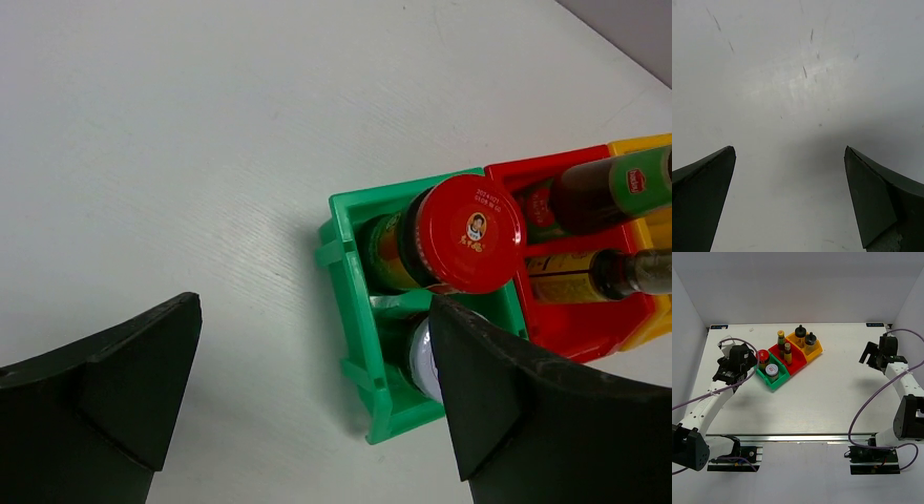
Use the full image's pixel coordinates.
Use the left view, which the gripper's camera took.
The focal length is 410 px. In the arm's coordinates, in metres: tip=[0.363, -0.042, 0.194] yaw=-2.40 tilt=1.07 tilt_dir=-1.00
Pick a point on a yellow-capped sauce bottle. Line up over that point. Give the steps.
Yellow-capped sauce bottle: pixel (598, 189)
Spot straight below the gripper: (252, 312)
Gap right in the image ≈ 0.206 m
Gap up in the image ≈ 0.078 m
Image right, in the arm's axes = (cos(yaw), sin(yaw)) = (cos(-2.40), sin(-2.40)) = (-0.737, -0.675)
Image up, in the arm's axes = (-sin(yaw), cos(yaw)) = (0.675, -0.737)
Move = gap right × image right + gap up × image up = 0.206 × (-0.737, -0.675) + 0.078 × (0.675, -0.737) = (-0.099, -0.197) m
New position = tip + move = (0.363, -0.042) + (-0.099, -0.197) = (0.264, -0.239) m
Length of the move = √((-0.099)² + (-0.197)²) = 0.220 m
Lined up before the move (within 0.02 m)? 0.220 ≥ 0.02, so no
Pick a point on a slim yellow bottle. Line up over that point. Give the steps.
Slim yellow bottle: pixel (567, 278)
Spot straight below the gripper: (252, 312)
Gap right in the image ≈ 0.213 m
Gap up in the image ≈ 0.024 m
Image right, in the arm's axes = (cos(yaw), sin(yaw)) = (cos(-2.40), sin(-2.40)) = (-0.737, -0.675)
Image up, in the arm's axes = (-sin(yaw), cos(yaw)) = (0.675, -0.737)
Move = gap right × image right + gap up × image up = 0.213 × (-0.737, -0.675) + 0.024 × (0.675, -0.737) = (-0.141, -0.161) m
New position = tip + move = (0.363, -0.042) + (-0.141, -0.161) = (0.222, -0.203) m
Length of the move = √((-0.141)² + (-0.161)²) = 0.214 m
Lined up before the move (within 0.02 m)? 0.214 ≥ 0.02, so no
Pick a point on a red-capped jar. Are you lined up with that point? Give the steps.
Red-capped jar: pixel (470, 233)
Spot straight below the gripper: (252, 312)
Gap right in the image ≈ 0.097 m
Gap up in the image ≈ 0.040 m
Image right, in the arm's axes = (cos(yaw), sin(yaw)) = (cos(-2.40), sin(-2.40)) = (-0.737, -0.675)
Image up, in the arm's axes = (-sin(yaw), cos(yaw)) = (0.675, -0.737)
Move = gap right × image right + gap up × image up = 0.097 × (-0.737, -0.675) + 0.040 × (0.675, -0.737) = (-0.044, -0.095) m
New position = tip + move = (0.363, -0.042) + (-0.044, -0.095) = (0.319, -0.137) m
Length of the move = √((-0.044)² + (-0.095)²) = 0.105 m
Lined up (within 0.02 m)? 0.105 ≥ 0.02, so no
